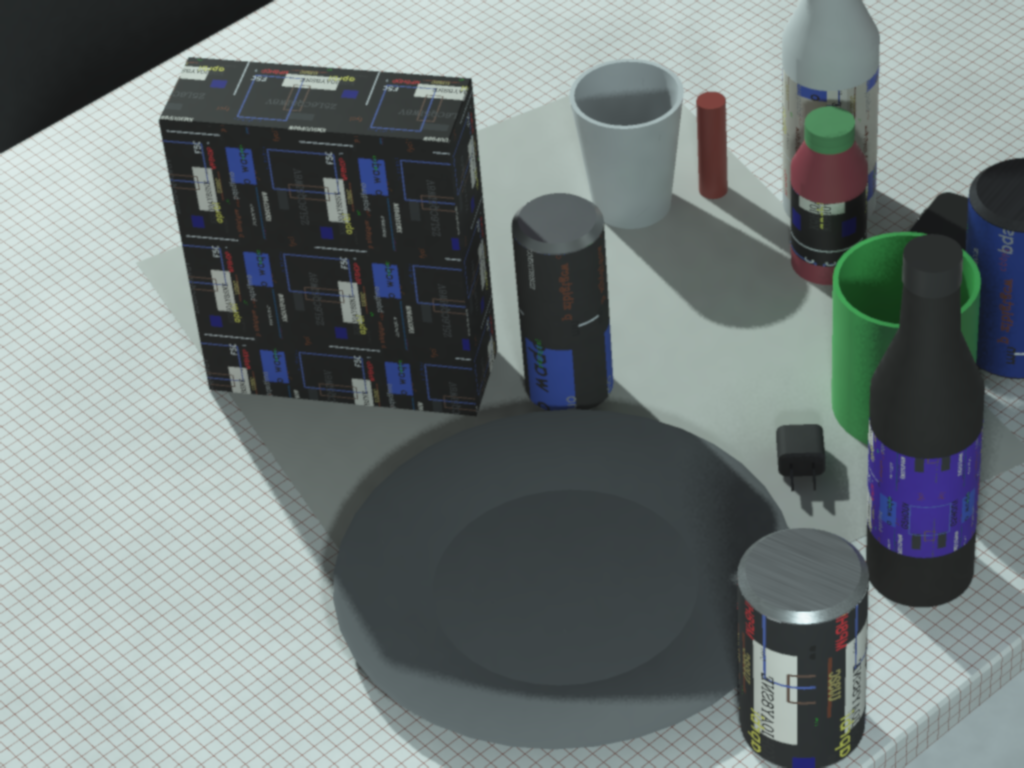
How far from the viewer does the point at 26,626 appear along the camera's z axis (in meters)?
1.637

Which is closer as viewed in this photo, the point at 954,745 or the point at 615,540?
the point at 615,540

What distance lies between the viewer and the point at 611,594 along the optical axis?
161.9 cm

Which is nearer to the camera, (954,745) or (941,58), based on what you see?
(941,58)

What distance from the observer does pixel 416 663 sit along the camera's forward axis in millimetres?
1581

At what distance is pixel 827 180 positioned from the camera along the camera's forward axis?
1.749m

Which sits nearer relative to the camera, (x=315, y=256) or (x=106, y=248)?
(x=315, y=256)

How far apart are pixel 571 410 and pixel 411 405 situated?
10.0cm

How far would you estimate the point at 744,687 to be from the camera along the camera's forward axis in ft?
4.943

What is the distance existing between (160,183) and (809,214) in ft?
1.447

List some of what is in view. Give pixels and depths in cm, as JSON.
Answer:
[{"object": "cylinder", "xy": [712, 144], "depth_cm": 183.9}, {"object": "bottle", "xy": [827, 194], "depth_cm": 175.3}]

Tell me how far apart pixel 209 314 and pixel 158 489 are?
108mm

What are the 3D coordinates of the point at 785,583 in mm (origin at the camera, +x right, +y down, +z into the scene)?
(137, 100, 1457)

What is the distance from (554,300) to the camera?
1666 mm

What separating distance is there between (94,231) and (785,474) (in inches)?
19.71

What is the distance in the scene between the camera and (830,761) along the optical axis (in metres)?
1.518

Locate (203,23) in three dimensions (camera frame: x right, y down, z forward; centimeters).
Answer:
(-36.0, -42.0, 339.2)

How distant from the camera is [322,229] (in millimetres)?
1658
